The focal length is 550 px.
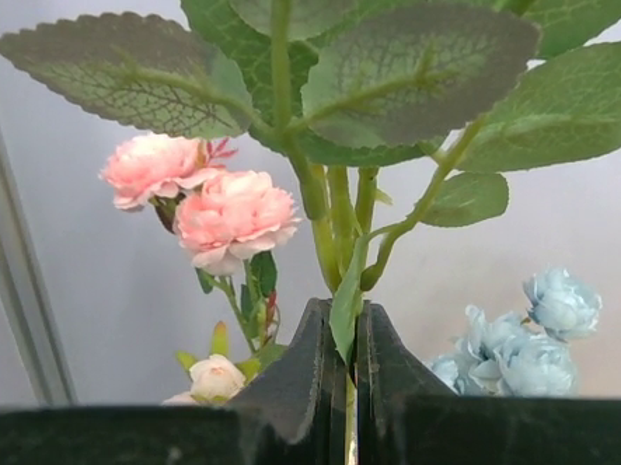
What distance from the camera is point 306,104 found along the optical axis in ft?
0.283

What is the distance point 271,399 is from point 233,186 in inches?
10.30

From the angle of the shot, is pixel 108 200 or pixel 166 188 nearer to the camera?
pixel 166 188

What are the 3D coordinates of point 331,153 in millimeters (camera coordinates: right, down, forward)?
(4, -14, 98)

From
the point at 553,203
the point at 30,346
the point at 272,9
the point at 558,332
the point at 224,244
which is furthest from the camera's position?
the point at 30,346

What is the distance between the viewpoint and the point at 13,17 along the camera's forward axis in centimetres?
44.6

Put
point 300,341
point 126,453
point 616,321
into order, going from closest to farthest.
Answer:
point 126,453, point 300,341, point 616,321

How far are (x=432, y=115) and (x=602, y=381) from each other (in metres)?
0.591

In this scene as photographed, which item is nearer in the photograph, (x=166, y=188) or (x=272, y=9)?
(x=272, y=9)

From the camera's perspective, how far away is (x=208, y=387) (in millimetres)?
280

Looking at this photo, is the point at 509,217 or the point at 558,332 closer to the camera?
the point at 558,332

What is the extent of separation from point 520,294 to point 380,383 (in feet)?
1.548

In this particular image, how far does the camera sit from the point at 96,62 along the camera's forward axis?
8.0 centimetres

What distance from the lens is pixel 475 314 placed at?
15.83 inches

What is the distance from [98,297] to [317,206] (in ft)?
1.757

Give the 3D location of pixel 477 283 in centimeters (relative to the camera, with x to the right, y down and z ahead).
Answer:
(16.1, 4.9, 51.6)

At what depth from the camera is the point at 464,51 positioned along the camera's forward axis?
74 millimetres

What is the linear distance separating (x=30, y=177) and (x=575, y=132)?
1.725 feet

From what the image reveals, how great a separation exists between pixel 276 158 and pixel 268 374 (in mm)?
406

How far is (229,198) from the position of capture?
0.330 metres

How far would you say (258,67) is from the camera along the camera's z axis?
8.9 centimetres

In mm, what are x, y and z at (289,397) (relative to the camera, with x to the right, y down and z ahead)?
(-3, 25, 83)

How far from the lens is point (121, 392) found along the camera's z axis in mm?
677
